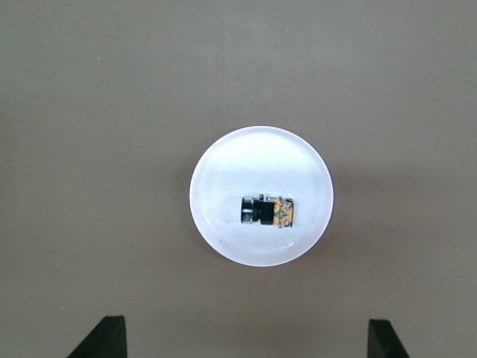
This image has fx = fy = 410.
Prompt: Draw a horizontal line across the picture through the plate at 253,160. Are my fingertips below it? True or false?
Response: true

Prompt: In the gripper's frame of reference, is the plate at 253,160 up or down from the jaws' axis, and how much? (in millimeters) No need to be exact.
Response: up: 40 mm

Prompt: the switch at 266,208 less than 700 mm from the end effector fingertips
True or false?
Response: true

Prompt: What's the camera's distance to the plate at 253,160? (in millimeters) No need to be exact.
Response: approximately 539 mm

